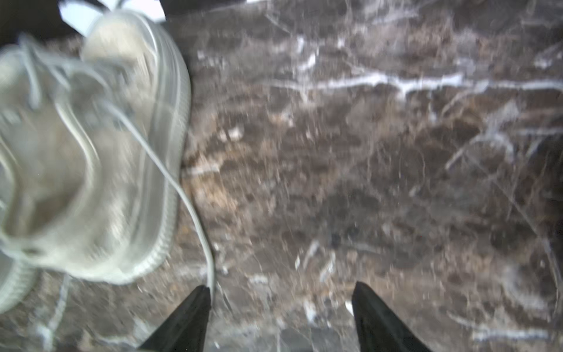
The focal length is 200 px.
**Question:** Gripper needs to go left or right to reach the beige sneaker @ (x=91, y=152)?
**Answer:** Left.

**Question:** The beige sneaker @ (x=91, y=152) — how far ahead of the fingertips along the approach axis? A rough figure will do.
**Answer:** 6 centimetres.

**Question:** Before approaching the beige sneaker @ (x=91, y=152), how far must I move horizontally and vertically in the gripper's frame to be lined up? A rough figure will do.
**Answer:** Left 12 centimetres, then up 5 centimetres.

